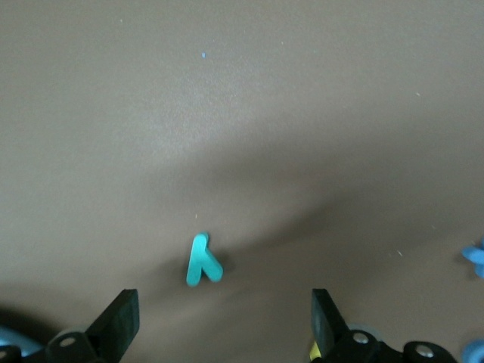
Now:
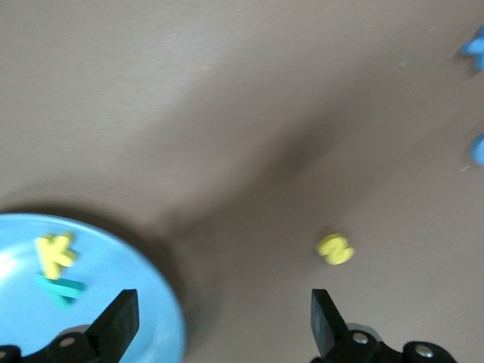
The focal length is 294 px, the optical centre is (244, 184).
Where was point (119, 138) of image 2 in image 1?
[98, 260]
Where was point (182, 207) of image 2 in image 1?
[144, 340]
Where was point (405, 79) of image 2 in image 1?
[400, 268]
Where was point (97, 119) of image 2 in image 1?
[82, 239]
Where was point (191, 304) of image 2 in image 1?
out of view
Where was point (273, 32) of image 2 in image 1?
[272, 198]
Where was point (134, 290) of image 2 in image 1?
on the gripper
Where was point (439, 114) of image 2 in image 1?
[431, 308]
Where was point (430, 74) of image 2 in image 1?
[427, 268]
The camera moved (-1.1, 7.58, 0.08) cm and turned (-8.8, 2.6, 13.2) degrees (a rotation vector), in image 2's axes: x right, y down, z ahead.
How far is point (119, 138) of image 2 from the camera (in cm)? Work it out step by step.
Match in image 1: (98, 260)
Lens distortion: small
Without the rotation = (98, 260) rotated by (8.8, -2.6, -13.2) degrees = (103, 247)
Shift in y = 247 - 138 = 109 px
Pixels from centre = 247 - 184 = 63 px
Depth = (focal length × move down - pixels from centre × move ahead) / shift = (294 × 7.58 - 63 × 0.08) / 109 = (2228.52 - 5.04) / 109 = 2223.48 / 109 = 20.4 cm
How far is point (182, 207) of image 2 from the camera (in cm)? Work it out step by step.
Match in image 1: (144, 340)
Lens distortion: small
Without the rotation = (144, 340) rotated by (8.8, -2.6, -13.2) degrees = (168, 307)
Shift in y = 307 - 207 = 100 px
Pixels from centre = 307 - 184 = 123 px
Depth = (focal length × move down - pixels from centre × move ahead) / shift = (294 × 7.58 - 123 × 0.08) / 100 = (2228.52 - 9.84) / 100 = 2218.68 / 100 = 22.2 cm
